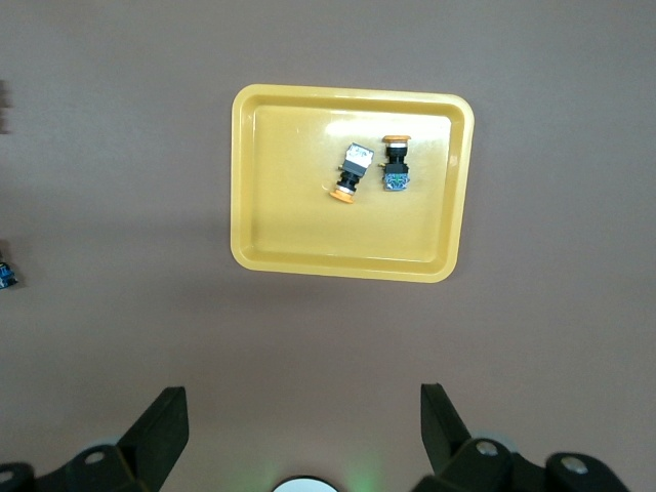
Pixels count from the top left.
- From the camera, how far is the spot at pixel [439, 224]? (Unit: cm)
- Roughly 58.8 cm.
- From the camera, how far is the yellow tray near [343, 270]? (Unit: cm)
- Roughly 58.8 cm.
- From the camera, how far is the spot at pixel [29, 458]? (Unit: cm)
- Roughly 72.3 cm.
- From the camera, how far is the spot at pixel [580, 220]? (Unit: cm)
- Roughly 57.2 cm.
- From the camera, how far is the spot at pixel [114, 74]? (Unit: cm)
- Roughly 57.3 cm.
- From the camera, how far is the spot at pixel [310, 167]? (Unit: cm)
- Roughly 58.3 cm.
